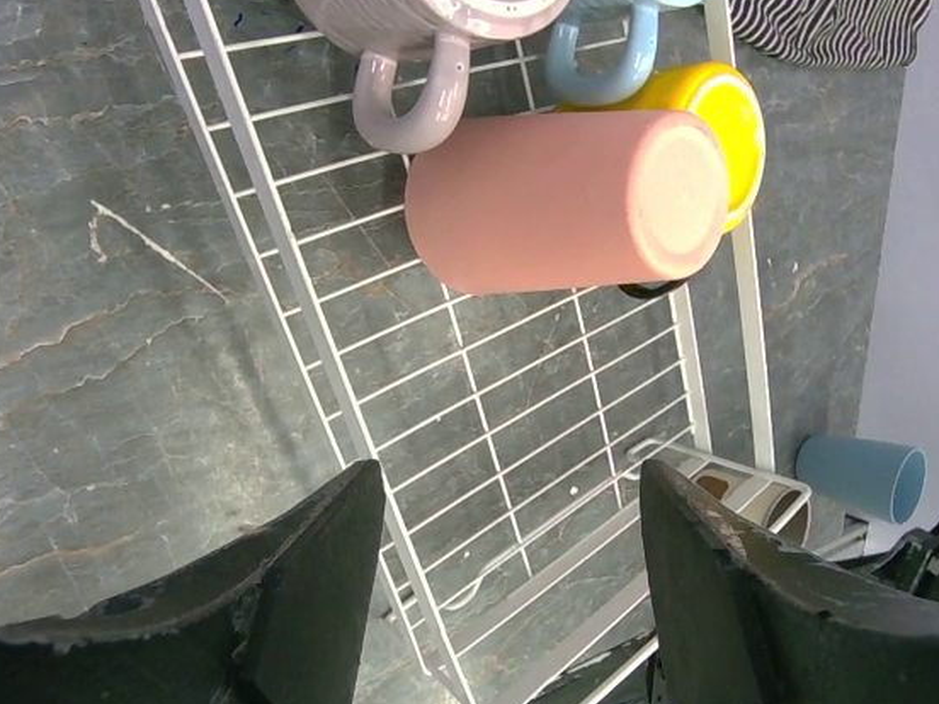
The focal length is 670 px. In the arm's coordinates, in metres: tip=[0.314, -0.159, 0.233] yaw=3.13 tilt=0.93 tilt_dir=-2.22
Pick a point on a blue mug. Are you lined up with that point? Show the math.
Blue mug: pixel (642, 41)
Spot straight below the gripper: (226, 363)
Gap right in the picture ≈ 0.153 m
Gap up in the picture ≈ 0.145 m
Picture right, in the arm's axes = (cos(yaw), sin(yaw)) = (cos(3.13), sin(3.13)) = (-1.000, 0.012)
Picture up, in the arm's axes = (-sin(yaw), cos(yaw)) = (-0.012, -1.000)
Move = gap right × picture right + gap up × picture up = 0.153 × (-1.000, 0.012) + 0.145 × (-0.012, -1.000) = (-0.155, -0.143) m
Target = tip + move = (0.314, -0.159) + (-0.155, -0.143) = (0.159, -0.302) m
Length of the move = √((-0.155)² + (-0.143)²) = 0.211 m
Lined up (within 0.02 m)? 0.211 ≥ 0.02, so no
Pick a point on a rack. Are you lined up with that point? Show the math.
Rack: pixel (506, 412)
Spot straight below the gripper: (226, 363)
Gap right in the picture ≈ 0.172 m
Gap up in the picture ≈ -0.048 m
Picture right, in the arm's axes = (cos(yaw), sin(yaw)) = (cos(3.13), sin(3.13)) = (-1.000, 0.012)
Picture up, in the arm's axes = (-sin(yaw), cos(yaw)) = (-0.012, -1.000)
Move = gap right × picture right + gap up × picture up = 0.172 × (-1.000, 0.012) + (-0.048) × (-0.012, -1.000) = (-0.171, 0.050) m
Target = tip + move = (0.314, -0.159) + (-0.171, 0.050) = (0.143, -0.109) m
Length of the move = √((-0.171)² + 0.050²) = 0.178 m
Lined up (within 0.02 m)? 0.178 ≥ 0.02, so no
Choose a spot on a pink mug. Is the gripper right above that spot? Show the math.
Pink mug: pixel (567, 199)
Spot straight below the gripper: (226, 363)
Gap right in the picture ≈ 0.084 m
Gap up in the picture ≈ 0.070 m
Picture right, in the arm's axes = (cos(yaw), sin(yaw)) = (cos(3.13), sin(3.13)) = (-1.000, 0.012)
Picture up, in the arm's axes = (-sin(yaw), cos(yaw)) = (-0.012, -1.000)
Move = gap right × picture right + gap up × picture up = 0.084 × (-1.000, 0.012) + 0.070 × (-0.012, -1.000) = (-0.085, -0.069) m
Target = tip + move = (0.314, -0.159) + (-0.085, -0.069) = (0.229, -0.228) m
Length of the move = √((-0.085)² + (-0.069)²) = 0.109 m
Lined up (within 0.02 m)? 0.109 ≥ 0.02, so no
